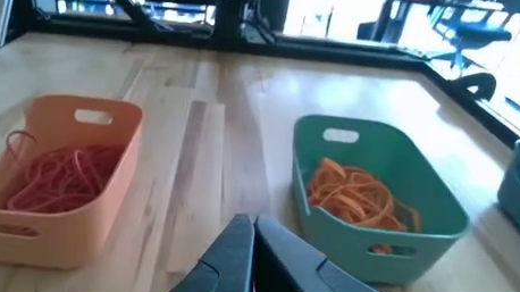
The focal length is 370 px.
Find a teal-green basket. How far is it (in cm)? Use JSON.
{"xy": [394, 170], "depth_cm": 33.9}
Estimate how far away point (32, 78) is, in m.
0.492
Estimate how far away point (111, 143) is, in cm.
34.2
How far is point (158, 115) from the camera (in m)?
0.442
